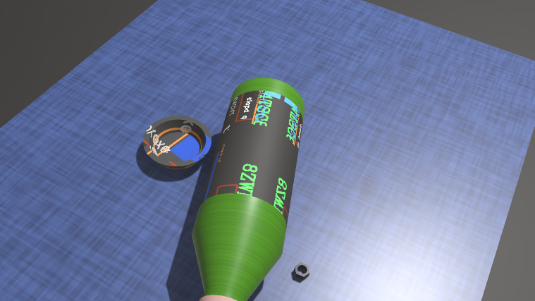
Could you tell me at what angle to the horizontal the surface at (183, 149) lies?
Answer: 0 degrees
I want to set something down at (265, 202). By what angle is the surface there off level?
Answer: 27 degrees
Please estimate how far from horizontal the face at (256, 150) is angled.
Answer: 2 degrees
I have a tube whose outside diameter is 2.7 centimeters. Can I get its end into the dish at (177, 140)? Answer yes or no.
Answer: yes
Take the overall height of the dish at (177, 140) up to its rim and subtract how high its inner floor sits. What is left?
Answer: 1.0 centimeters
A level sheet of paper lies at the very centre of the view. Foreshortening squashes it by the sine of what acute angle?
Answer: 49 degrees
